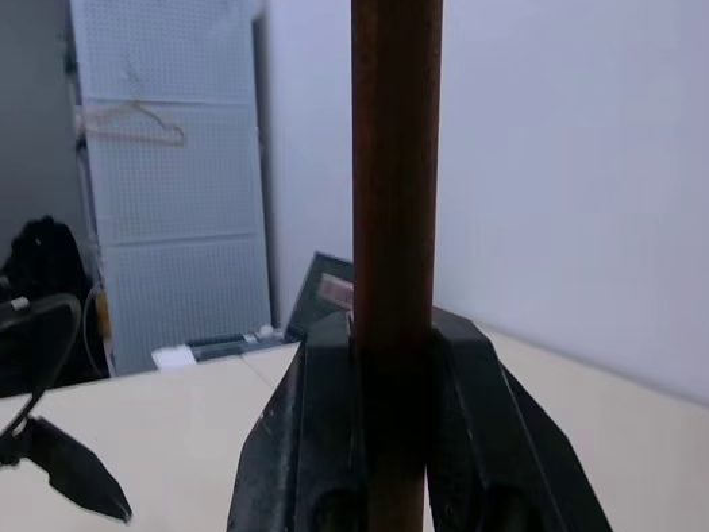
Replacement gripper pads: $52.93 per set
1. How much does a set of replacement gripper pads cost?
A set of replacement gripper pads costs $52.93.
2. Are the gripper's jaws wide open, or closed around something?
Closed around something
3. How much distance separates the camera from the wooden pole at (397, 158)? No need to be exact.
0.07 metres.
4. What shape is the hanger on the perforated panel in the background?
It is roughly triangular, with sloping shoulders and a straight bar along the bottom.
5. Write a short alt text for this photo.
Black gripper holding a wooden pole upright
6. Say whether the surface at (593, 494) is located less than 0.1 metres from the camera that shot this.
Yes.
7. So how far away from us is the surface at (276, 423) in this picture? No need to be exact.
0.07 metres.
